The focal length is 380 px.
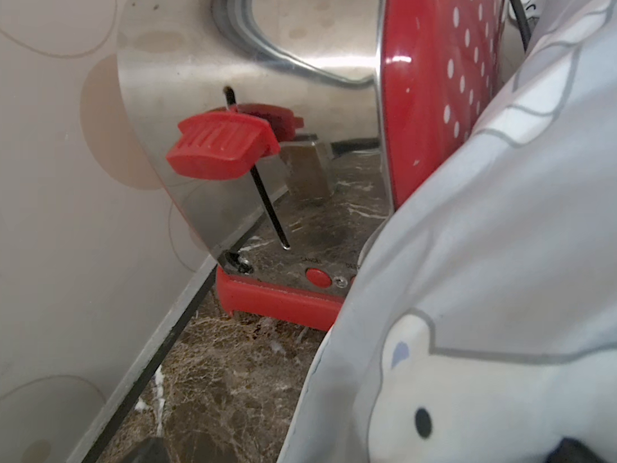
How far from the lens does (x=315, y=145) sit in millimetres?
153

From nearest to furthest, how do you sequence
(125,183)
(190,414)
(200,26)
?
(200,26) → (190,414) → (125,183)

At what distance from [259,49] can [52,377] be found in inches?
11.10

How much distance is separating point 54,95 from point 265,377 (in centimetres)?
24.0

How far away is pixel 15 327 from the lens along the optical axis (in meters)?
0.29

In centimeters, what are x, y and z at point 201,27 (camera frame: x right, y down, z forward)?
(-4.3, -8.0, 16.7)

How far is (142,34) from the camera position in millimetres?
183

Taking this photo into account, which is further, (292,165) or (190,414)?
(190,414)

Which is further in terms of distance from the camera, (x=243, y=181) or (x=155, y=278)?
(x=155, y=278)

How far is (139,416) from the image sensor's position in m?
0.28

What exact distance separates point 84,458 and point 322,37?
318 mm

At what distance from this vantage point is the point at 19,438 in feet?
0.95

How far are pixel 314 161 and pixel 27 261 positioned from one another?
24.0 centimetres

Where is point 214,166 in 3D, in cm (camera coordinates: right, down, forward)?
(-3.4, -2.3, 15.0)

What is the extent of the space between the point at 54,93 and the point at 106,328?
0.557 ft

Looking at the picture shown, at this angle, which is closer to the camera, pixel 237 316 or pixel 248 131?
pixel 248 131

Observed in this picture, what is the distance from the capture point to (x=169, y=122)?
18.1cm

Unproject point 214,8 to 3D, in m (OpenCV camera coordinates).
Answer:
(-0.038, -0.087, 0.167)

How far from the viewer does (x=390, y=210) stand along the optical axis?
154 millimetres

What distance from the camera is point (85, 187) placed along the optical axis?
1.043 ft

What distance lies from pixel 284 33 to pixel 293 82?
0.02m

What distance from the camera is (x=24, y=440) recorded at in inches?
11.44

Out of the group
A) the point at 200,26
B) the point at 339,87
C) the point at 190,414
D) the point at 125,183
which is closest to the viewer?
the point at 339,87
